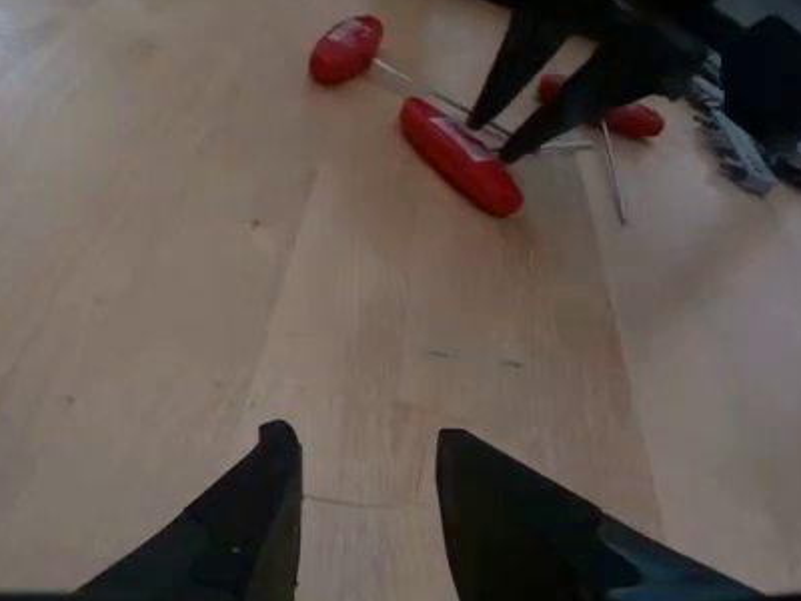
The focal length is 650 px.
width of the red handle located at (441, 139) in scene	2.1 cm
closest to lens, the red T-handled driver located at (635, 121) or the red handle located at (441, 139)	The red handle
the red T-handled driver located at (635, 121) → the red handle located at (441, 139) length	15.7 cm
